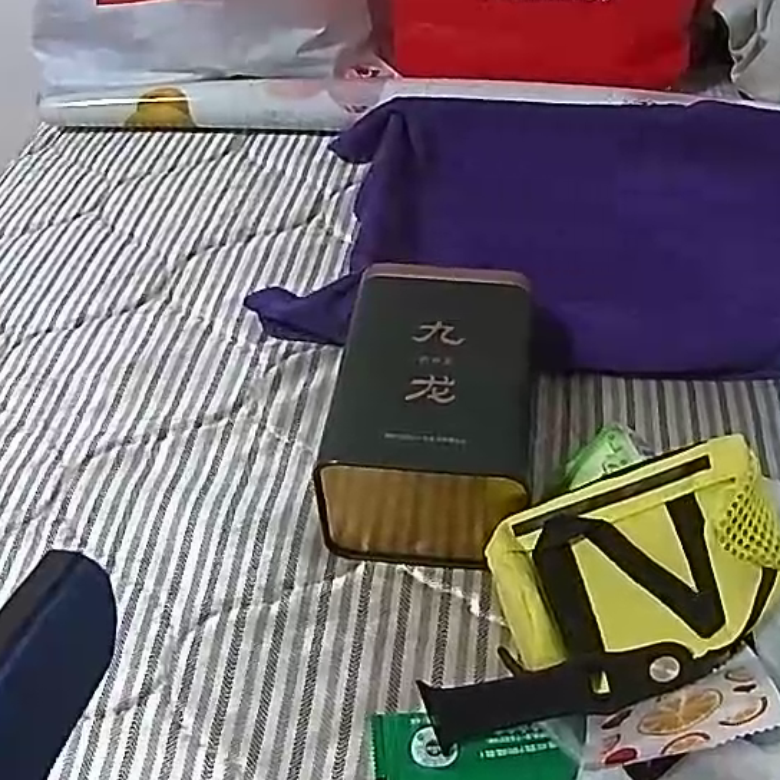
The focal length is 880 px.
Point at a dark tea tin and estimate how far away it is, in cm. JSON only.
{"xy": [430, 410], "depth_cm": 33.4}
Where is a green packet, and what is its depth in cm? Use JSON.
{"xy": [473, 776], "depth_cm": 28.0}
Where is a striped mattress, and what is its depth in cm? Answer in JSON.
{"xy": [101, 346], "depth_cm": 44.3}
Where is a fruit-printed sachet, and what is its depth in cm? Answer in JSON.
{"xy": [703, 711], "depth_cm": 25.2}
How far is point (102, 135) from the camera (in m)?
0.60
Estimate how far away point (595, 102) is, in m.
0.58
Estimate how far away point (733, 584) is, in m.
0.28
